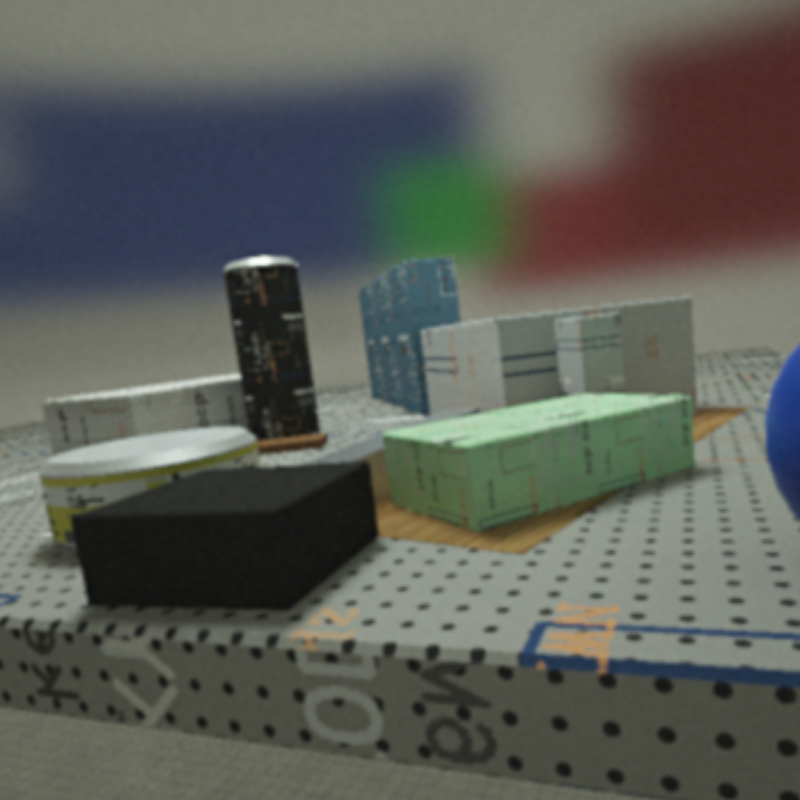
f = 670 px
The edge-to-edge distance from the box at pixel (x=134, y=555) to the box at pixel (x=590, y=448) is 24 mm.
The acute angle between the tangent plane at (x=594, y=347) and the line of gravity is 1 deg.
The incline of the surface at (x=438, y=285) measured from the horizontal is 90 deg.
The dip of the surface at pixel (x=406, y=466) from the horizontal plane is 90 deg.
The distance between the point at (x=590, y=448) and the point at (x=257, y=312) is 305 mm.
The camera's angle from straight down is 85 deg.
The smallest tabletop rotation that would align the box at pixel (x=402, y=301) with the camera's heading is 11 deg.
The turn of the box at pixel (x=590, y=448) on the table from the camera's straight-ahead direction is 62 deg.
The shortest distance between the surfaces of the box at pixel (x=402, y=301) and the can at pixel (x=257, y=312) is 94 mm.
